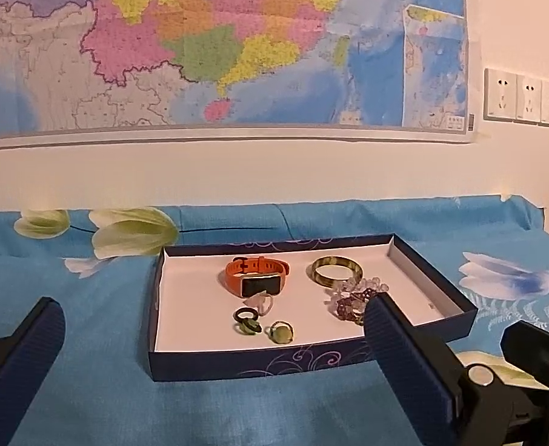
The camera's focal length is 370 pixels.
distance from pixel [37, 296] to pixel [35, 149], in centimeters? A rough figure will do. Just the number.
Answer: 22
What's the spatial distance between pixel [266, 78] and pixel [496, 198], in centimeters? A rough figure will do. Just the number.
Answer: 48
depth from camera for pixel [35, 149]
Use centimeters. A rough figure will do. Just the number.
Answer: 44
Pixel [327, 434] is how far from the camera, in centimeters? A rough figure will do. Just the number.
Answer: 23
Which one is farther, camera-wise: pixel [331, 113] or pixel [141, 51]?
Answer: pixel [331, 113]
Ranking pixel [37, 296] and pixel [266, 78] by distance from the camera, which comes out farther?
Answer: pixel [266, 78]
